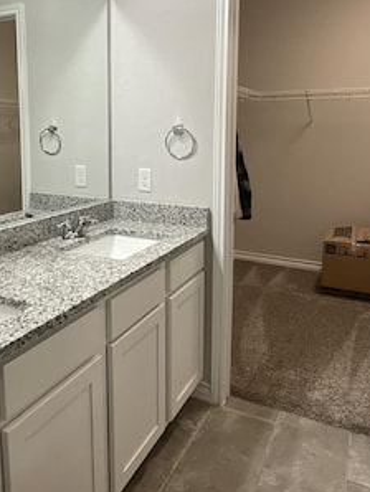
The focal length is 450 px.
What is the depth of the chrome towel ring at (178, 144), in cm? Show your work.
Endpoints: (181, 123), (181, 161)
Real span ≈ 18.4 cm
Apparent span = 161 - 123 = 38 px
Distance = focal length × real span / apparent span = 450 × 18.4 / 38 = 217.9 cm
